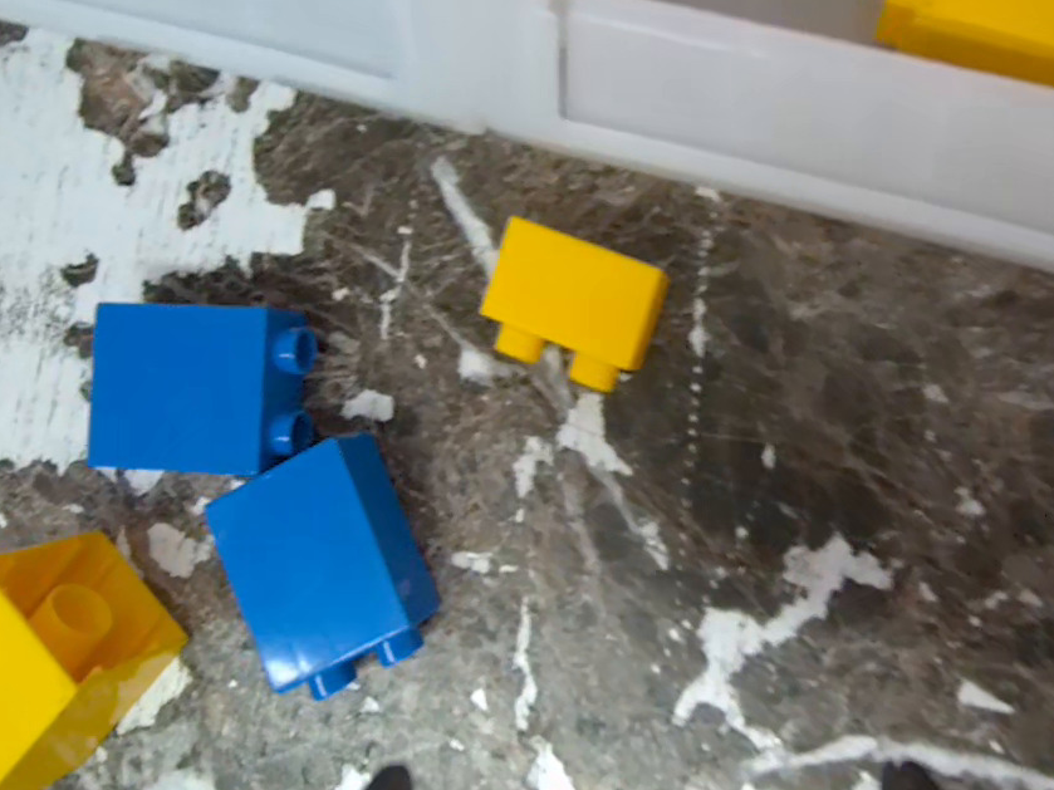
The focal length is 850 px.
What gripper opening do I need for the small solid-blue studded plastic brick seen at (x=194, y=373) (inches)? approximately 1.7 in
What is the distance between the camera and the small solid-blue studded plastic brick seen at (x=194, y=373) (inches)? approximately 6.8 in
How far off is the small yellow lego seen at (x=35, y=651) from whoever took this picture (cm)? approximately 15.6 cm
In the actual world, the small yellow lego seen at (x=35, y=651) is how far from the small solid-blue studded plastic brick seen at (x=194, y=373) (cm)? approximately 5.4 cm
